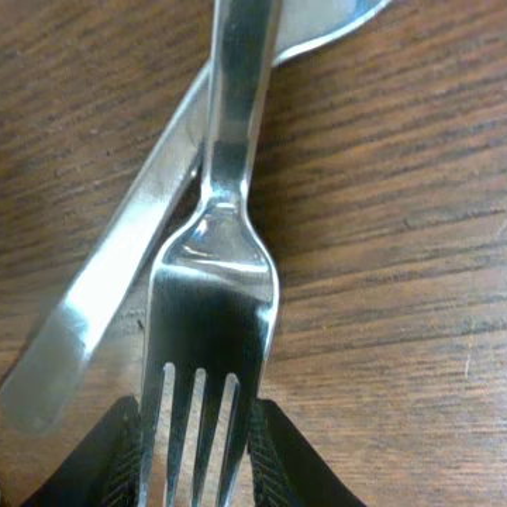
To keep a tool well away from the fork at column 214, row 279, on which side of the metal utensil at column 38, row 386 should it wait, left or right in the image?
left
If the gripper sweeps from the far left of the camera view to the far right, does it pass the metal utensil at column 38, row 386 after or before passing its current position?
before
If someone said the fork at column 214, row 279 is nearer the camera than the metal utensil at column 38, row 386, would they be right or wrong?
right
